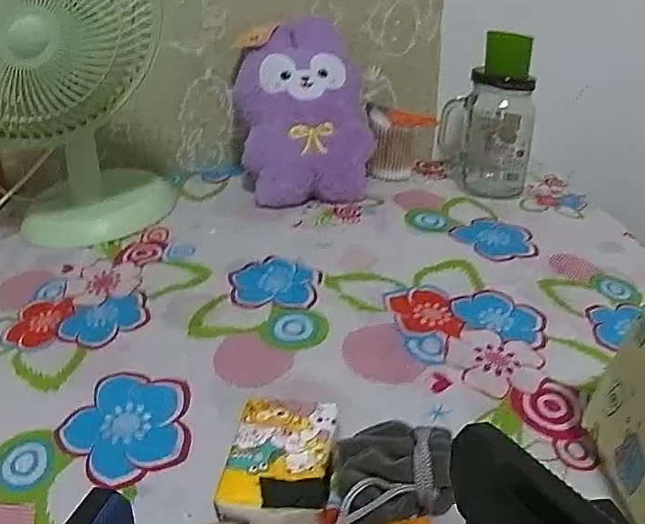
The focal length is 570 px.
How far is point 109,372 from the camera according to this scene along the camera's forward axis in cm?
35.4

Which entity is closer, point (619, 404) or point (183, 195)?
point (619, 404)

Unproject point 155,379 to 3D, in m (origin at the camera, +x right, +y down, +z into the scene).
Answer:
(-0.108, 0.074, 0.348)

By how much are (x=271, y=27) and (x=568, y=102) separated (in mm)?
426

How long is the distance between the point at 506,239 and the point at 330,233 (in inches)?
6.75

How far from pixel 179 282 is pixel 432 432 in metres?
0.269

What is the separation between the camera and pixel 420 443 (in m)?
0.250

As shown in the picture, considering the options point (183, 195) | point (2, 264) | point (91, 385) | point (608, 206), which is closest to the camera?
point (91, 385)

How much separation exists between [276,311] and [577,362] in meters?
0.222

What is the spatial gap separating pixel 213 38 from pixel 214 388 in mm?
455

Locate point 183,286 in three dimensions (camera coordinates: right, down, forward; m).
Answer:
(-0.113, 0.019, 0.449)

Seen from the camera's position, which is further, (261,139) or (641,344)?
(261,139)

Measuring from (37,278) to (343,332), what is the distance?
28.5cm

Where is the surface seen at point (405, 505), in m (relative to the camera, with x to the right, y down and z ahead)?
(0.038, 0.111, 0.240)

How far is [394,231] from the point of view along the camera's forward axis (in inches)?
21.24

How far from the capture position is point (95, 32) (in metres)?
0.404

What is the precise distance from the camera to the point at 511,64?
1.843 feet

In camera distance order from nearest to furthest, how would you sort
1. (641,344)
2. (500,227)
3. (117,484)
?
(641,344), (117,484), (500,227)

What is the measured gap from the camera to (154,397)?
0.333m

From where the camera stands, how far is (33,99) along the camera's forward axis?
412 millimetres

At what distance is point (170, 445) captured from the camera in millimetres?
300

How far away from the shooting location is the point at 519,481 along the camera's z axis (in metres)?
0.081

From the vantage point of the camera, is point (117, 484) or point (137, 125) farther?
point (137, 125)
